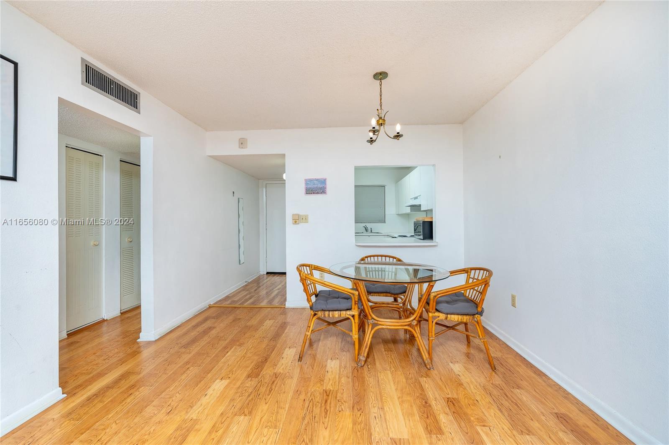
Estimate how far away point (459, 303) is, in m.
2.338
